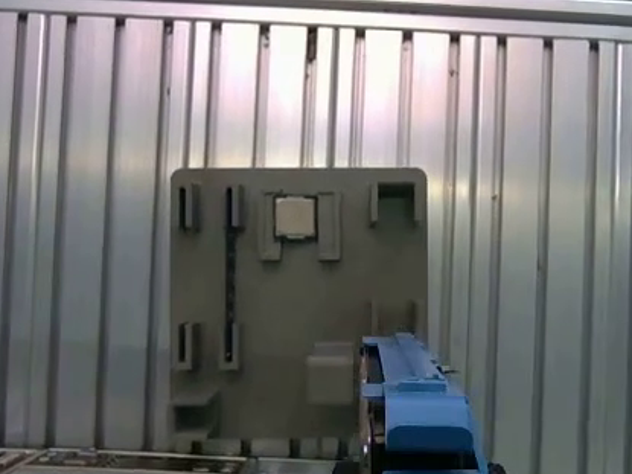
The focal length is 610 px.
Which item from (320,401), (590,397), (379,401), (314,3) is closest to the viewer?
(379,401)

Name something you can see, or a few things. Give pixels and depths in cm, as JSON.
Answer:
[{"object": "grey holder plate", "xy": [294, 294], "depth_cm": 49.0}]

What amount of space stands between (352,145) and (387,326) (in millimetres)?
152

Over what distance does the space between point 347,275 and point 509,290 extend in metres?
0.134

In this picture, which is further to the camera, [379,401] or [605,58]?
[605,58]

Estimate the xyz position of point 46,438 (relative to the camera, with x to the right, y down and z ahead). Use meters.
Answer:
(-0.217, 0.163, 0.502)

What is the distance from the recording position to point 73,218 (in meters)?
0.513

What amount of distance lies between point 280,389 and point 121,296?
0.151 metres

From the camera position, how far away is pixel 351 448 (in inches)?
18.93

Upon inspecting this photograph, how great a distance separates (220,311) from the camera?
492 millimetres

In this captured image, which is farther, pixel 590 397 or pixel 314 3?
pixel 314 3

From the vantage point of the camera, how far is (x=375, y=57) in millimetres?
507

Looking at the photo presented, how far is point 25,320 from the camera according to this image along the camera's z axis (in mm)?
509

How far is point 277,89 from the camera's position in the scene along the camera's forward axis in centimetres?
51.0

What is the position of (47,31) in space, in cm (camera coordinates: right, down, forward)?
(-22.1, -17.0, 52.8)

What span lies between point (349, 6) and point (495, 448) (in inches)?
15.28

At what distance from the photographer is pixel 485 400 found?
1.580ft

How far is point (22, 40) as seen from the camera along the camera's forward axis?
1.736ft
